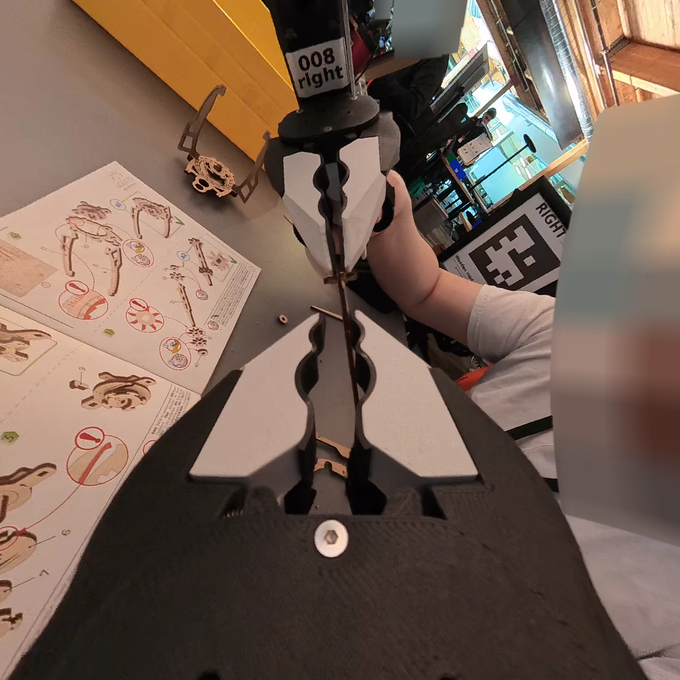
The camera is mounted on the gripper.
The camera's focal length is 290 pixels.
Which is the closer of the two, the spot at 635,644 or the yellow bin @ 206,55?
Between the spot at 635,644 and the yellow bin @ 206,55, the one more in the foreground is the spot at 635,644.
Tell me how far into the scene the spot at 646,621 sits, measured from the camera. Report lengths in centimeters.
The spot at 646,621 sits 22.8cm from the camera.
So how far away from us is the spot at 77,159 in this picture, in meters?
The camera sees the spot at 77,159 at a depth of 0.213m.
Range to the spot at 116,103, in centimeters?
Seen from the camera, the spot at 116,103 lies at a depth of 26.6cm.
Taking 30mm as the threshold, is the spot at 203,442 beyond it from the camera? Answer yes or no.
yes
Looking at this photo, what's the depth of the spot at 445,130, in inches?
The spot at 445,130 has a depth from the camera of 67.2in.
